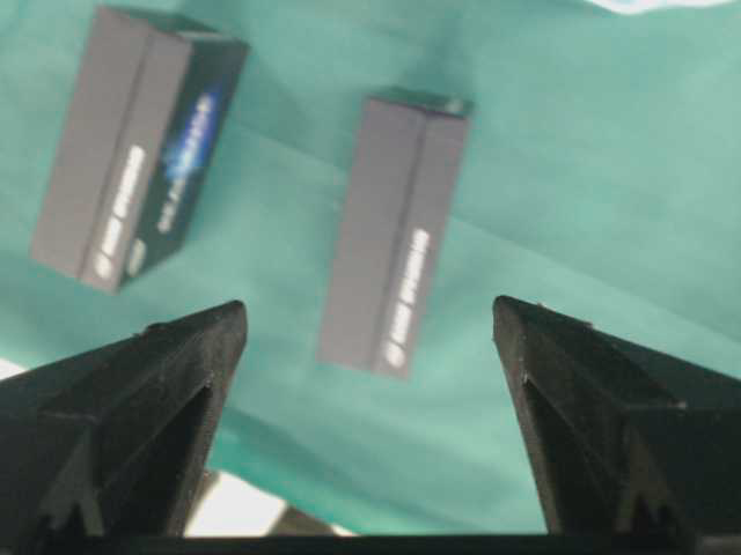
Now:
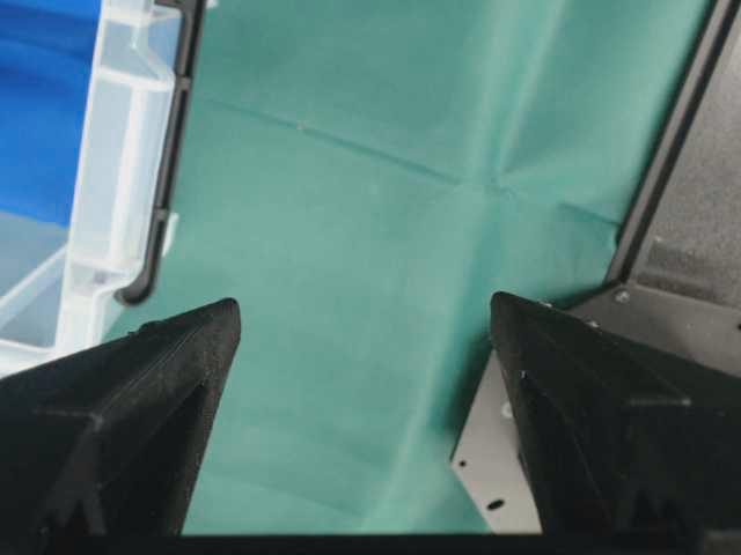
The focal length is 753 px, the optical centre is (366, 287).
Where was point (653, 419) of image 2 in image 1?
on the gripper
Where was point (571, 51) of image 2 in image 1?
out of view
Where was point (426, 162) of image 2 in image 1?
out of view
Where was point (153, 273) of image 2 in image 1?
out of view
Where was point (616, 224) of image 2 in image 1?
out of view
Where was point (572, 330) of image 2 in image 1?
on the gripper
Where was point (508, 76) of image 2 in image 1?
out of view
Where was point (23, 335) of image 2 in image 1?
out of view
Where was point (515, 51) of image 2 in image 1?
out of view
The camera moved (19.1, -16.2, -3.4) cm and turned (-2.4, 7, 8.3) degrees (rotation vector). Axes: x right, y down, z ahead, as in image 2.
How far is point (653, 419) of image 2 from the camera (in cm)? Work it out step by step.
Same point in image 1: it moves with the camera, so can't triangulate
Depth ≈ 9.0 cm
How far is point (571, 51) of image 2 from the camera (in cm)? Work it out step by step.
Same point in image 1: out of view, so can't triangulate
Depth ≈ 41.0 cm
